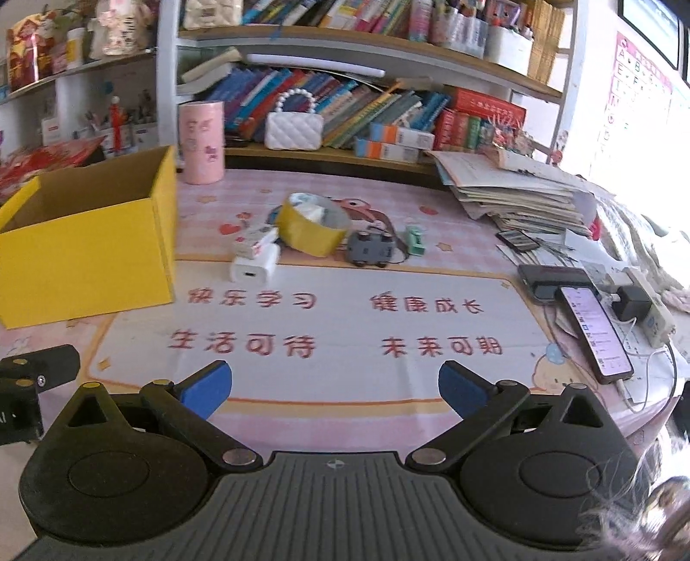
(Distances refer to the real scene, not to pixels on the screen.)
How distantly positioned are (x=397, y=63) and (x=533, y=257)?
0.594 m

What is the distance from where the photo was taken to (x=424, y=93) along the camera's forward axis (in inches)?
27.12

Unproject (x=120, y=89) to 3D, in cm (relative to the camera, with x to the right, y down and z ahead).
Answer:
(-70.7, -65.6, 74.5)

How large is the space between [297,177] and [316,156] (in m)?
0.076

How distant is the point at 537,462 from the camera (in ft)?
0.157

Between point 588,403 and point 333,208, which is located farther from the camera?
point 333,208

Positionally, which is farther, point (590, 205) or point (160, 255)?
point (590, 205)

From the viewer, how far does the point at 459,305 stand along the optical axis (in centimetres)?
36.2

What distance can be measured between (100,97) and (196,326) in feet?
3.383

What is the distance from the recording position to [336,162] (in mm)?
700

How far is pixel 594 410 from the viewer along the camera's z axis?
6.1 centimetres

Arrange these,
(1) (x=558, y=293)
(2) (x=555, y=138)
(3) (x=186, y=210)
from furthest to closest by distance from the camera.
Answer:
(2) (x=555, y=138) > (3) (x=186, y=210) > (1) (x=558, y=293)

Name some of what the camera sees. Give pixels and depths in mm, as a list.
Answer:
- grey toy car (371, 250): 391 mm
- white quilted handbag (294, 129): 644 mm
- pink cylinder (202, 142): 528 mm
- yellow tape roll (312, 224): 368 mm
- white charger (254, 268): 338 mm
- small green toy (415, 239): 450 mm

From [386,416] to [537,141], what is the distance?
0.919m

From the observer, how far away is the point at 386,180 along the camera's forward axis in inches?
28.40

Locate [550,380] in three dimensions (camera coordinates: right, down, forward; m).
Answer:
(0.232, 0.100, 0.276)

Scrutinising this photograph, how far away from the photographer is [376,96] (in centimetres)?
66.0

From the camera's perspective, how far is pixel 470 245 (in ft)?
1.612
